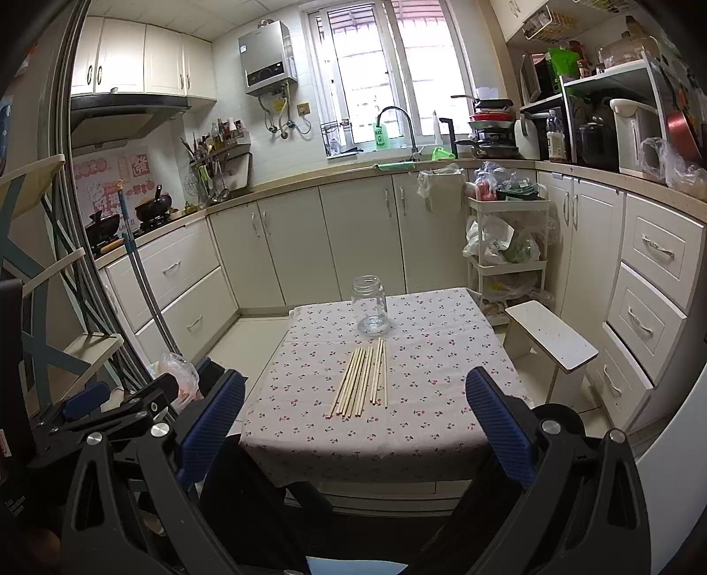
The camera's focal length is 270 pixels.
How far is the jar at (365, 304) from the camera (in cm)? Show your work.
Real span ≈ 8.1 cm
Endpoints: (352, 307), (386, 302)
Apparent span = √((386 − 352)² + (307 − 302)²) = 34 px
Depth = focal length × real span ÷ apparent span = 270 × 8.1 ÷ 34 = 64.3 cm
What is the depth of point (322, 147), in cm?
168.1
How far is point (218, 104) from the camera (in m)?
1.55
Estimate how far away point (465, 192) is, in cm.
107.7
